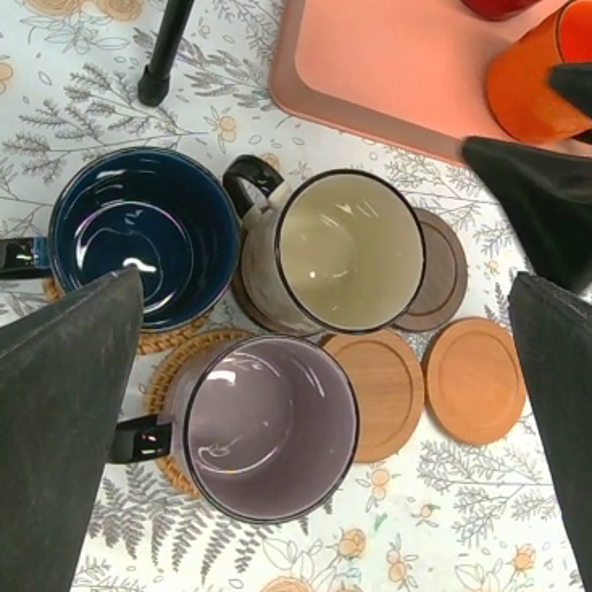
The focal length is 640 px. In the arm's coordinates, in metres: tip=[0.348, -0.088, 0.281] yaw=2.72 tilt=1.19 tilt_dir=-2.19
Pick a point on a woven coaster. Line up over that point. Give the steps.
Woven coaster: pixel (171, 368)
Where the gripper would land: (174, 334)
Error right in the picture ≈ 0.018 m
Error up in the picture ≈ -0.014 m
Picture right, in the arm's axes = (cos(yaw), sin(yaw)) = (cos(2.72), sin(2.72)) = (-0.912, 0.409)
Picture up, in the arm's axes = (-sin(yaw), cos(yaw)) = (-0.409, -0.912)
Move = error right · picture right + error up · picture up = 0.018 · (-0.912, 0.409) + (-0.014) · (-0.409, -0.912) = (-0.011, 0.020) m
Target = tip + move = (0.348, -0.088) + (-0.011, 0.020) = (0.337, -0.068) m
Distance to move = √((-0.011)² + 0.020²) = 0.023 m
Lined up to begin with (within 0.02 m)? 0.023 ≥ 0.02, so no
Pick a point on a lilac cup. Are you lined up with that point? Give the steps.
Lilac cup: pixel (270, 426)
Where the gripper would land: (174, 334)
Error right in the picture ≈ 0.072 m
Error up in the picture ≈ -0.046 m
Picture right, in the arm's axes = (cos(yaw), sin(yaw)) = (cos(2.72), sin(2.72)) = (-0.912, 0.409)
Picture up, in the arm's axes = (-sin(yaw), cos(yaw)) = (-0.409, -0.912)
Move = error right · picture right + error up · picture up = 0.072 · (-0.912, 0.409) + (-0.046) · (-0.409, -0.912) = (-0.047, 0.071) m
Target = tip + move = (0.348, -0.088) + (-0.047, 0.071) = (0.301, -0.017) m
Distance to move = √((-0.047)² + 0.071²) = 0.085 m
Lined up (within 0.02 m)? 0.085 ≥ 0.02, so no
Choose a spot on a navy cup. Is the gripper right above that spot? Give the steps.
Navy cup: pixel (144, 236)
Where the gripper would land: (174, 334)
Error right in the picture ≈ -0.007 m
Error up in the picture ≈ 0.062 m
Picture right, in the arm's axes = (cos(yaw), sin(yaw)) = (cos(2.72), sin(2.72)) = (-0.912, 0.409)
Picture up, in the arm's axes = (-sin(yaw), cos(yaw)) = (-0.409, -0.912)
Move = error right · picture right + error up · picture up = -0.007 · (-0.912, 0.409) + 0.062 · (-0.409, -0.912) = (-0.019, -0.059) m
Target = tip + move = (0.348, -0.088) + (-0.019, -0.059) = (0.329, -0.147) m
Distance to move = √((-0.019)² + (-0.059)²) = 0.062 m
Lined up (within 0.02 m)? 0.062 ≥ 0.02, so no
